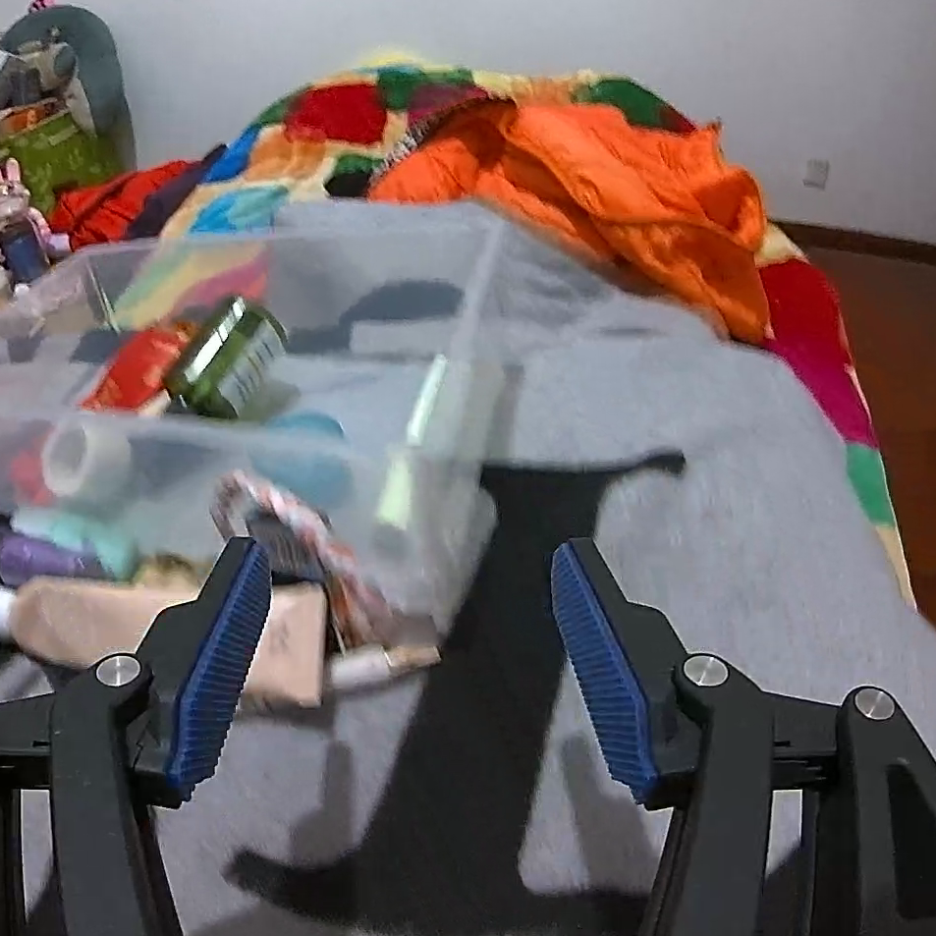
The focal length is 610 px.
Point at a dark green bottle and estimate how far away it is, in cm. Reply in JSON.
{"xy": [234, 347], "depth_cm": 27.2}
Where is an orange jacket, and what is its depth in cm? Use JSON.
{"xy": [638, 209], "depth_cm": 44.3}
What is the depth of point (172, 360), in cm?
27.2
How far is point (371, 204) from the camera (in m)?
0.464
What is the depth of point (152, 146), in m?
1.808
